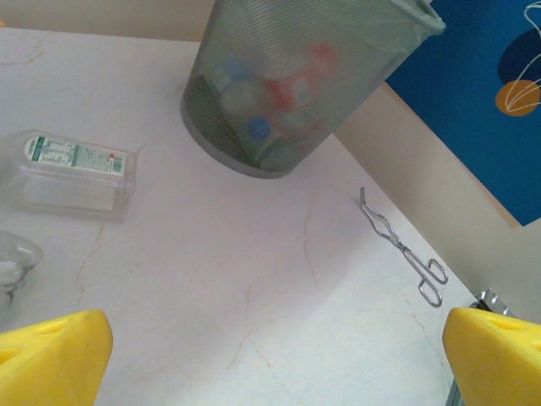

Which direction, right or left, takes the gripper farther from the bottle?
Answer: right
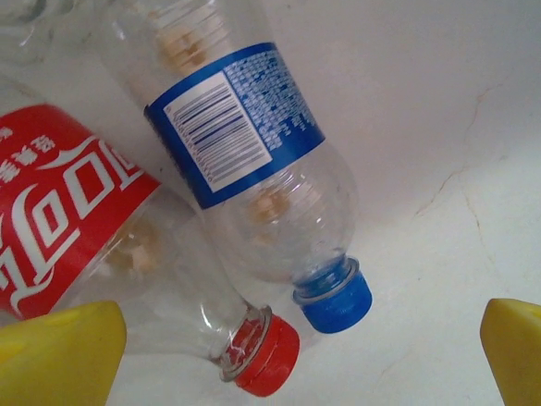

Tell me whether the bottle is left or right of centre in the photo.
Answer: left
